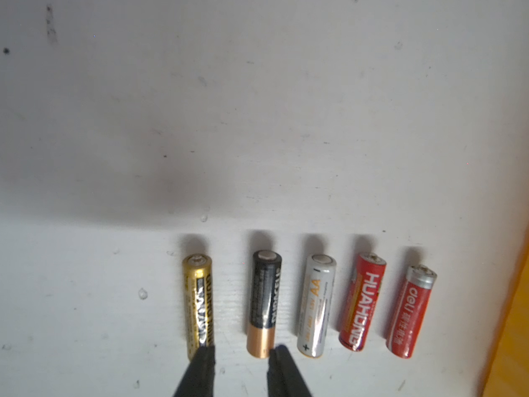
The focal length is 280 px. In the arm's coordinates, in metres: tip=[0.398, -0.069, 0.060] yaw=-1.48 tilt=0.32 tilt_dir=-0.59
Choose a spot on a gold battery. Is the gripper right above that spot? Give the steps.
Gold battery: pixel (196, 262)
Spot straight below the gripper: (225, 286)
Gap right in the image: about -0.013 m
Gap up in the image: about 0.017 m
Image right, in the arm's axes = (cos(yaw), sin(yaw)) = (cos(-1.48), sin(-1.48)) = (0.091, -0.996)
Image up, in the arm's axes = (-sin(yaw), cos(yaw)) = (0.996, 0.091)
Move = gap right * image right + gap up * image up = -0.013 * (0.091, -0.996) + 0.017 * (0.996, 0.091) = (0.016, 0.014) m
Target = tip + move = (0.398, -0.069) + (0.016, 0.014) = (0.414, -0.055) m
Distance to move = sqrt(0.016^2 + 0.014^2) = 0.021 m
Lined up (within 0.02 m)? 0.021 >= 0.02, so no
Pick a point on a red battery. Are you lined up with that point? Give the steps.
Red battery: pixel (369, 269)
Spot straight below the gripper: (225, 286)
Gap right in the image: about 0.070 m
Gap up in the image: about 0.008 m
Image right, in the arm's axes = (cos(yaw), sin(yaw)) = (cos(-1.48), sin(-1.48)) = (0.091, -0.996)
Image up, in the arm's axes = (-sin(yaw), cos(yaw)) = (0.996, 0.091)
Move = gap right * image right + gap up * image up = 0.070 * (0.091, -0.996) + 0.008 * (0.996, 0.091) = (0.014, -0.069) m
Target = tip + move = (0.398, -0.069) + (0.014, -0.069) = (0.412, -0.138) m
Distance to move = sqrt(0.014^2 + (-0.069)^2) = 0.070 m
Lined up (within 0.02 m)? 0.070 >= 0.02, so no
